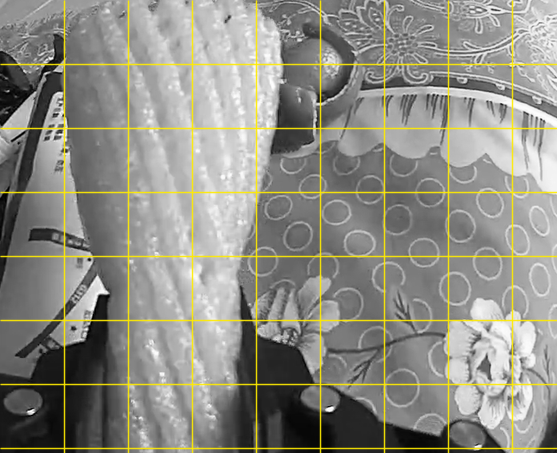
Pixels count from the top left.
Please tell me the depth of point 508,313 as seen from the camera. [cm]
19.2 cm.
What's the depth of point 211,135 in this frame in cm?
9.9 cm.
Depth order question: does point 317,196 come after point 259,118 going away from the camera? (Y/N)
Y.
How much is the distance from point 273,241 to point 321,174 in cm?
4.3 cm.
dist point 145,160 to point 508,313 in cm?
16.7 cm.
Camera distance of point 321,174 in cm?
24.6 cm.
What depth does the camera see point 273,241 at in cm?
23.2 cm.
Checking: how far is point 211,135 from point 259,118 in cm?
1.5 cm.
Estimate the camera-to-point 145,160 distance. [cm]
9.4 cm.
